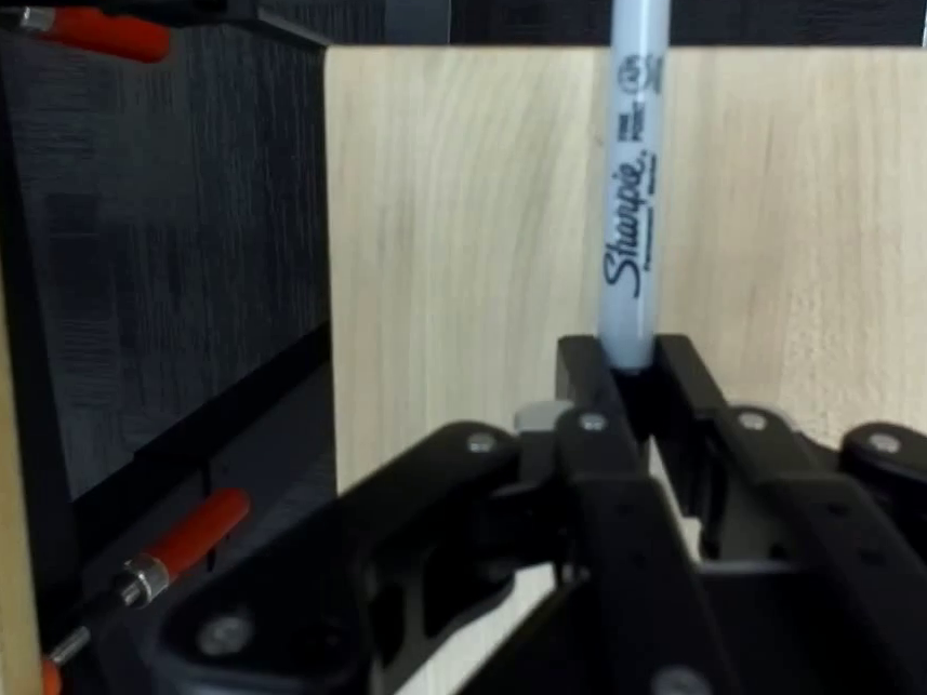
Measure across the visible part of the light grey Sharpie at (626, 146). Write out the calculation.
True size ≈ 1.1 cm
Opposite edges: (605, 146), (661, 148)
Apparent size = sqrt((661 - 605)^2 + (148 - 146)^2) = 56 px
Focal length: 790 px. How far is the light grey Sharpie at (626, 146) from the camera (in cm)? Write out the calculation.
Depth = focal length * true size / apparent size = 790 * 1.1 / 56 = 15.5 cm
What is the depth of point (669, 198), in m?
0.182
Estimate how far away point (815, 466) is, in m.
0.117
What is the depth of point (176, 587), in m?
0.398
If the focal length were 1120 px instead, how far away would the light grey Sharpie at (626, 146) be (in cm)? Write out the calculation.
Depth = focal length * true size / apparent size = 1120 * 1.1 / 56 = 22.0 cm
